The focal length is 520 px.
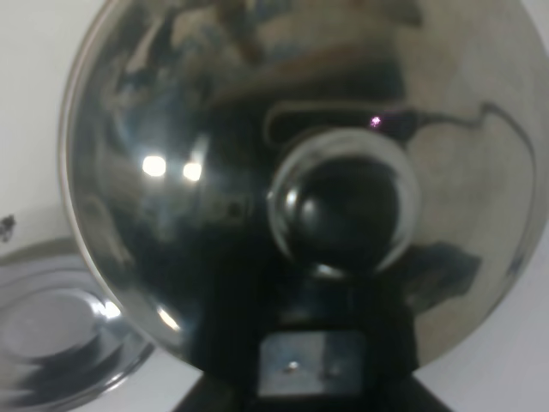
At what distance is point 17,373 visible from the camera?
228 mm

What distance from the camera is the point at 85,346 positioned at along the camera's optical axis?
236 mm

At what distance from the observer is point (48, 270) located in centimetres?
20.3

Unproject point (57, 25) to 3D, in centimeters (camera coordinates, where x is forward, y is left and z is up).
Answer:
(17.2, 7.1, 5.9)

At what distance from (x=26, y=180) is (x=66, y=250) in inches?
1.20

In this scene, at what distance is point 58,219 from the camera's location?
197 millimetres

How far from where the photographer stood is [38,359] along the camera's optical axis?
0.747 ft

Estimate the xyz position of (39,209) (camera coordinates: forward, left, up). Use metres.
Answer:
(0.194, 0.087, -0.001)

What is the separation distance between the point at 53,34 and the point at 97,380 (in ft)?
0.53

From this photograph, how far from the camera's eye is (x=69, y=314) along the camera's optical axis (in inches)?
8.68

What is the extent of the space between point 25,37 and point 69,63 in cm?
1.6

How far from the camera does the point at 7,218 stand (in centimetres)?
19.0

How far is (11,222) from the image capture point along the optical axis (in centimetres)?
19.1

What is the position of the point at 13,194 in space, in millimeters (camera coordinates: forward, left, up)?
(189, 94, 4)

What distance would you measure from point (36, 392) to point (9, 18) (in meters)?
0.16

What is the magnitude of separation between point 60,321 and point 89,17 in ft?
0.40

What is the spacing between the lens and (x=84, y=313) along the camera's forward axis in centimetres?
22.3

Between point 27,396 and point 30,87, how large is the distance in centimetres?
14.1
